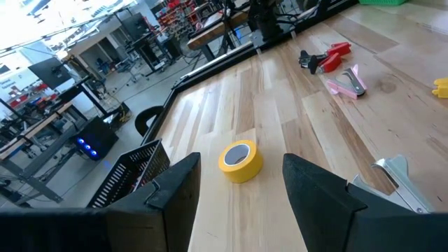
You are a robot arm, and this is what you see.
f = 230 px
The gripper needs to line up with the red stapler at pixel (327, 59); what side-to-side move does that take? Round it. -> 18 centimeters right.
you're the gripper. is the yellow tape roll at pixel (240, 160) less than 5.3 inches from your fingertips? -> Nope.
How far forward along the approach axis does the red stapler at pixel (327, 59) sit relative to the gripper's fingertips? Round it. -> ~34 centimeters.
